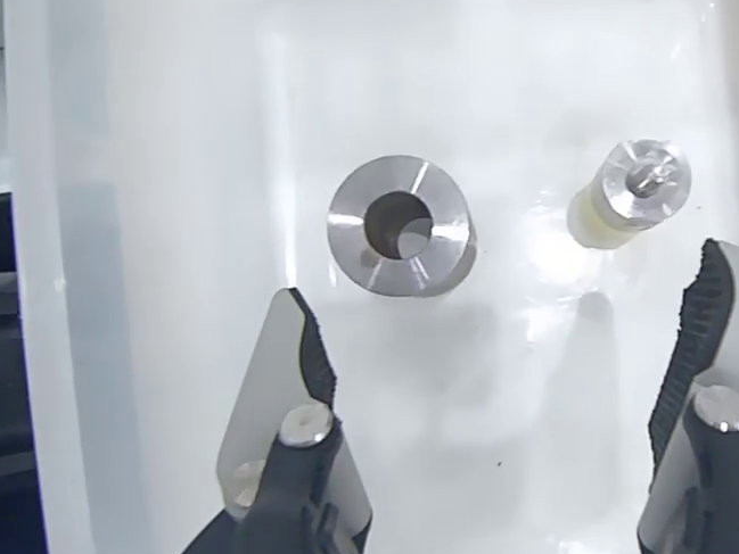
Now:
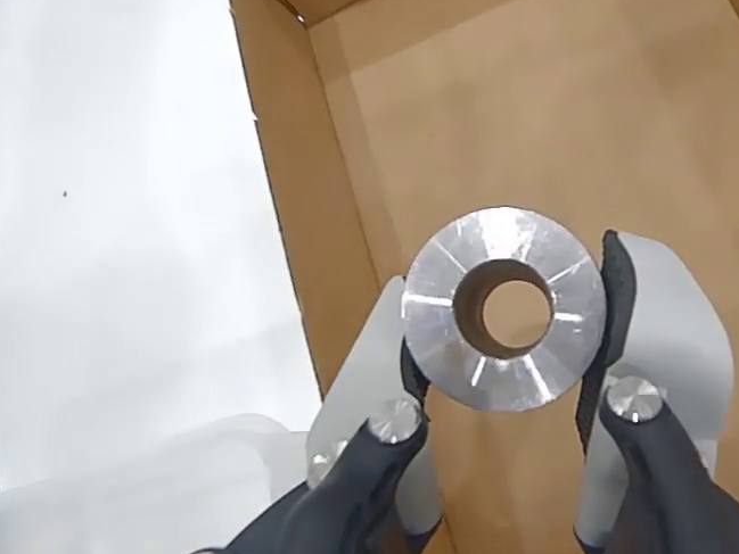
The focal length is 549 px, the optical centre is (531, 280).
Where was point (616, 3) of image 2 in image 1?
out of view
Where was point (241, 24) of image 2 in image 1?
out of view
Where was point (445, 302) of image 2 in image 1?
moved
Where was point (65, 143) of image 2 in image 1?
out of view
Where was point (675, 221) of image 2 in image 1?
out of view
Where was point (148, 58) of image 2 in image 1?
out of view
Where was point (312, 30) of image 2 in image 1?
out of view
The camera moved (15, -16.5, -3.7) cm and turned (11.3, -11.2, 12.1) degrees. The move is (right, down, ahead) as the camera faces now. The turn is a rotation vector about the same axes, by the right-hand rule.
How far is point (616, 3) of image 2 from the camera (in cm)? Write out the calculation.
Match in image 1: out of view, so can't triangulate
Depth by eye ≈ 26.4 cm
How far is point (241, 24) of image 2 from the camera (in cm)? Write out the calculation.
Match in image 1: out of view, so can't triangulate
Depth by eye ≈ 22.8 cm
